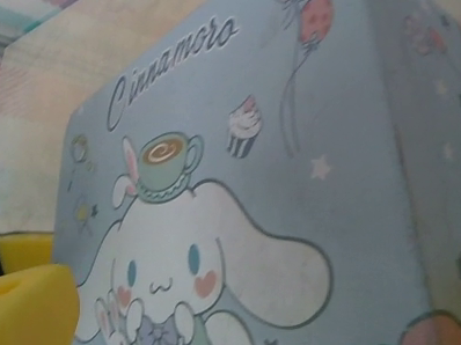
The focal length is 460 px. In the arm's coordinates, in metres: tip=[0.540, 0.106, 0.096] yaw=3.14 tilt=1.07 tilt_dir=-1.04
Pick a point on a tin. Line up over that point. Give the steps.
Tin: at (293, 183)
Where the gripper would land: (303, 287)
Offset right in the picture ~ -0.002 m
Offset up in the picture ~ 0.023 m
Picture right, in the arm's axes = (cos(yaw), sin(yaw)) = (cos(3.14), sin(3.14)) = (-1.000, 0.002)
Picture up, in the arm's axes = (-sin(yaw), cos(yaw)) = (-0.002, -1.000)
Move = offset right * picture right + offset up * picture up = -0.002 * (-1.000, 0.002) + 0.023 * (-0.002, -1.000) = (0.002, -0.023) m
Goal = tip + move = (0.540, 0.106) + (0.002, -0.023) = (0.542, 0.083) m
Distance to move = sqrt(0.002**2 + (-0.023)**2) = 0.023 m
Lined up to begin with (within 0.02 m)? 0.023 >= 0.02, so no
